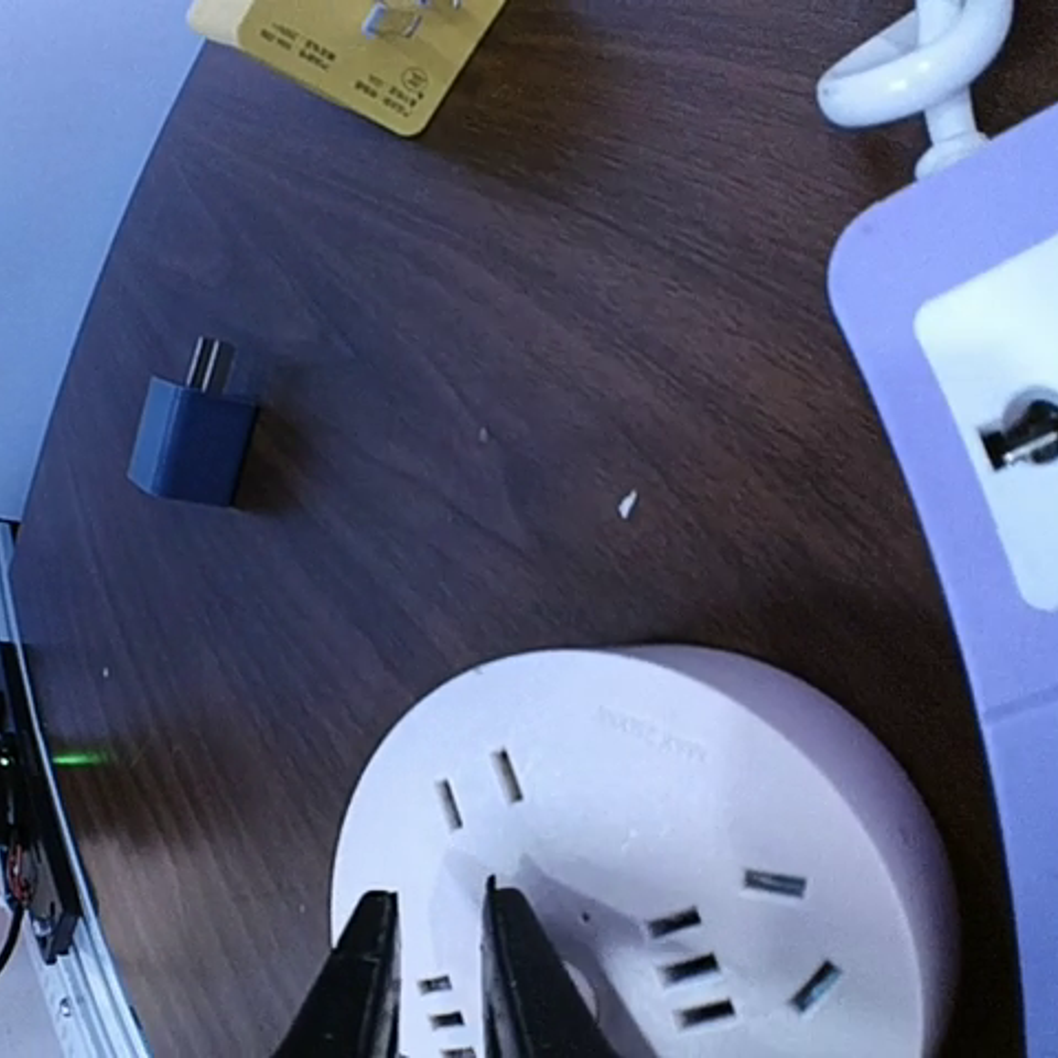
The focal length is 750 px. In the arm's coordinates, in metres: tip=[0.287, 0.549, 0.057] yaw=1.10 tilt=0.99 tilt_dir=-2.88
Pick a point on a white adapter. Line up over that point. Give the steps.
White adapter: pixel (730, 865)
Going straight down, the gripper lands at: (488, 911)
Gap right in the image: about 0.037 m
Gap up in the image: about 0.009 m
Image right, in the arm's axes = (cos(yaw), sin(yaw)) = (cos(1.10), sin(1.10)) = (0.454, 0.891)
Image up, in the arm's axes = (-sin(yaw), cos(yaw)) = (-0.891, 0.454)
Move = gap right * image right + gap up * image up = 0.037 * (0.454, 0.891) + 0.009 * (-0.891, 0.454) = (0.009, 0.037) m
Goal = tip + move = (0.287, 0.549) + (0.009, 0.037) = (0.296, 0.586) m
Length of the move = sqrt(0.009^2 + 0.037^2) = 0.038 m
Lined up already (within 0.02 m)? 0.038 >= 0.02, so no
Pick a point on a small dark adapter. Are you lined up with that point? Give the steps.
Small dark adapter: pixel (195, 424)
Going straight down, the gripper lands at: (488, 911)
Gap right in the image: about -0.113 m
Gap up in the image: about 0.112 m
Image right, in the arm's axes = (cos(yaw), sin(yaw)) = (cos(1.10), sin(1.10)) = (0.454, 0.891)
Image up, in the arm's axes = (-sin(yaw), cos(yaw)) = (-0.891, 0.454)
Move = gap right * image right + gap up * image up = -0.113 * (0.454, 0.891) + 0.112 * (-0.891, 0.454) = (-0.151, -0.050) m
Goal = tip + move = (0.287, 0.549) + (-0.151, -0.050) = (0.136, 0.499) m
Length of the move = sqrt((-0.151)^2 + (-0.050)^2) = 0.159 m
Lined up (within 0.02 m)? 0.159 >= 0.02, so no
